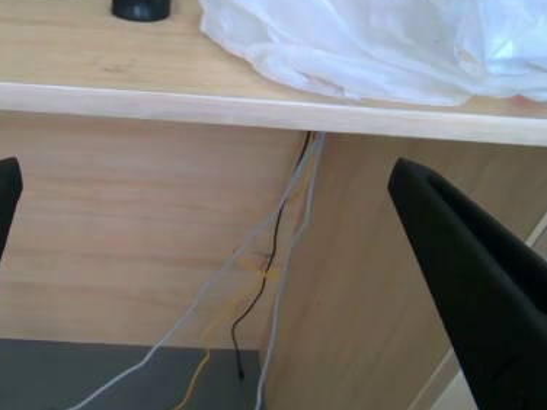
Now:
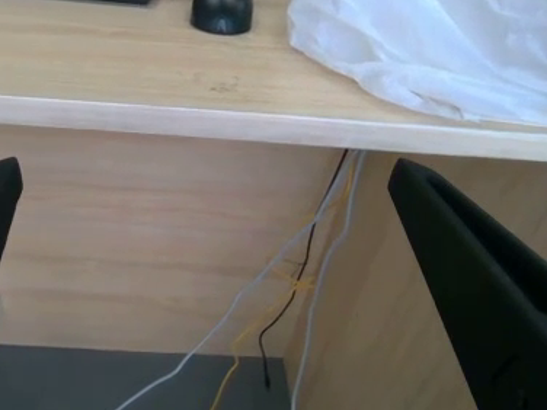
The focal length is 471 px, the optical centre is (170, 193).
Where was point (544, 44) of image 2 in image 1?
[400, 21]
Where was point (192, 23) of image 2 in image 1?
[112, 11]
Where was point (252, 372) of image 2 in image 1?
[225, 364]
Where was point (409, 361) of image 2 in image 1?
[357, 347]
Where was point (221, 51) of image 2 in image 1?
[133, 37]
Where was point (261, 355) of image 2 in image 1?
[233, 347]
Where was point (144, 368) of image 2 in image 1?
[113, 360]
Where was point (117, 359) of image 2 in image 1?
[90, 350]
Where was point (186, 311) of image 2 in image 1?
[157, 303]
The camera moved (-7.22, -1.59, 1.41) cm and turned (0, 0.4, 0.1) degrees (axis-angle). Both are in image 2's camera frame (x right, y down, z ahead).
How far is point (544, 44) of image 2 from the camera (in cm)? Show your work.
Same point in image 1: (400, 21)
Lens distortion: too large to triangulate
Depth by eye ≈ 24.1 cm
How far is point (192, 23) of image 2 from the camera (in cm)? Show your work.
Same point in image 1: (112, 11)
Lens distortion: small
Without the rotation = (112, 11) rotated by (0, -0.4, -0.1) degrees = (108, 11)
Disparity in x = 108 − 192 = -84 px
Pixels from centre = 108 − 170 = -62 px
Depth = (focal length × move right − pixels from centre × move ahead) / disparity = (471 × (-7.22) − (-62) × 1.41) / (-84) = (-3400.62 − (-87.42)) / (-84) = -3313.2 / (-84) = 39.4 cm
